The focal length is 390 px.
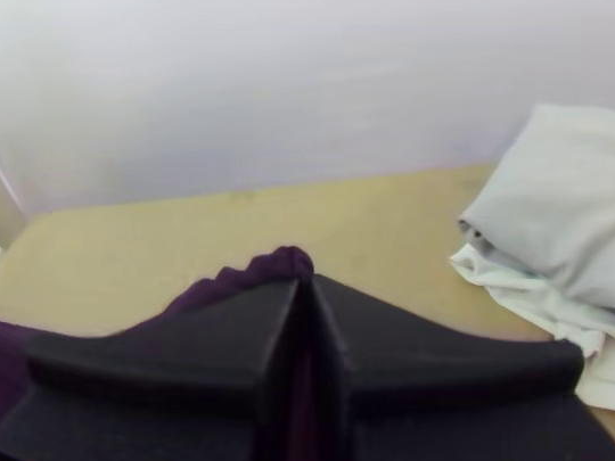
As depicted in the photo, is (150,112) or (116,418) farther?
(150,112)

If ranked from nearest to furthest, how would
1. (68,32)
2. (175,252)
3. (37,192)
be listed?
1. (175,252)
2. (68,32)
3. (37,192)

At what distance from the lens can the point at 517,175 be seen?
29.2 centimetres

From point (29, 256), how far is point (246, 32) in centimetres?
58.9

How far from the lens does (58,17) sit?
21.94 inches

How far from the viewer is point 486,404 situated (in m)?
0.041

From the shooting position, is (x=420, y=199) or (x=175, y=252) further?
(x=175, y=252)

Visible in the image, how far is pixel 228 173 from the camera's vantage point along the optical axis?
2.345 feet

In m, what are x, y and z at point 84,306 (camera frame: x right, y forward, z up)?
(-0.299, 0.463, -0.111)

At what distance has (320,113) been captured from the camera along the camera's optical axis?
0.589 meters

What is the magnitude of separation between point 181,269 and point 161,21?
1.302 feet

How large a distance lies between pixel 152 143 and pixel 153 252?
0.293 m

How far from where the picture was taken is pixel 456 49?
18.57 inches

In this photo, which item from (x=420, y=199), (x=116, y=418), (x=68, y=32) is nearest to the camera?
(x=116, y=418)

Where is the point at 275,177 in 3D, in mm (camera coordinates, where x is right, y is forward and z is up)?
(-58, 694, 95)

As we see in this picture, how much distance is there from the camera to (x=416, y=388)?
3.8 centimetres

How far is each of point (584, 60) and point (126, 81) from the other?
2.523 feet

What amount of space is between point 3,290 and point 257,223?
52.0cm

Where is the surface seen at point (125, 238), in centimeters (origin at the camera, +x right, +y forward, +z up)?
(-28.3, 56.8, -1.8)

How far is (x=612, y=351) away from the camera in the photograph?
206 mm

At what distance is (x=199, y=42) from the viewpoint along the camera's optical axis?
0.550 m

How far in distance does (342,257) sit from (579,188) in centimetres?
24.2

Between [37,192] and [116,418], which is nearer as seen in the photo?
[116,418]
